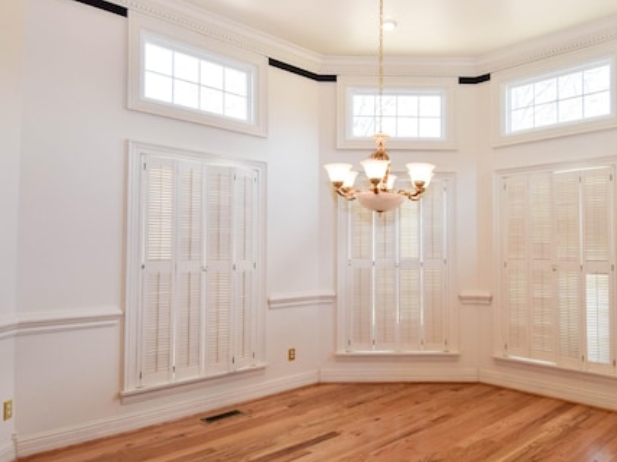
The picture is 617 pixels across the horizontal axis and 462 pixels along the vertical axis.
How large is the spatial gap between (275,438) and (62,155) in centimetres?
255

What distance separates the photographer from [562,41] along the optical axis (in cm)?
419

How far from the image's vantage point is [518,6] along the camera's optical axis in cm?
377

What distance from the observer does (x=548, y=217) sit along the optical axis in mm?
4225

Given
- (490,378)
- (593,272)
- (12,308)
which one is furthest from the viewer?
(490,378)

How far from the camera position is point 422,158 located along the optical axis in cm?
483

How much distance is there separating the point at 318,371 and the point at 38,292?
8.64 ft

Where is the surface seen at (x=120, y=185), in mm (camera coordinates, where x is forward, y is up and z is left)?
(3750, 344, 1412)

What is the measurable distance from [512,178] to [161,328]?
139 inches

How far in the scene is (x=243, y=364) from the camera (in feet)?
14.2

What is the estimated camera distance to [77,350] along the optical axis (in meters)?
3.53

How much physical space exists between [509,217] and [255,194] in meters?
2.53

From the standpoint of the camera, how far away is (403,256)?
4.77m

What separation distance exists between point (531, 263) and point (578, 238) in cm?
50

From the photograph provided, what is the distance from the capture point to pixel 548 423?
3.55 metres

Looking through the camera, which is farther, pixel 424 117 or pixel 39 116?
pixel 424 117

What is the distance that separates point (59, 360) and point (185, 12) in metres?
2.90

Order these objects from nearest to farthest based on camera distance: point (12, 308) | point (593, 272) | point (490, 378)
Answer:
point (12, 308) → point (593, 272) → point (490, 378)

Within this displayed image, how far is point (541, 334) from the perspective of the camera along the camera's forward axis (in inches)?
168

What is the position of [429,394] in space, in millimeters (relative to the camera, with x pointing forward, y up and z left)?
(4330, -1569, -1167)

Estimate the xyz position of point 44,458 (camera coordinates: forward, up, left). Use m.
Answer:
(3.29, -1.51, 1.74)

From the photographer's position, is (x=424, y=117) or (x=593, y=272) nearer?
(x=593, y=272)

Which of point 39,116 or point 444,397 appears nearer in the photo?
point 39,116
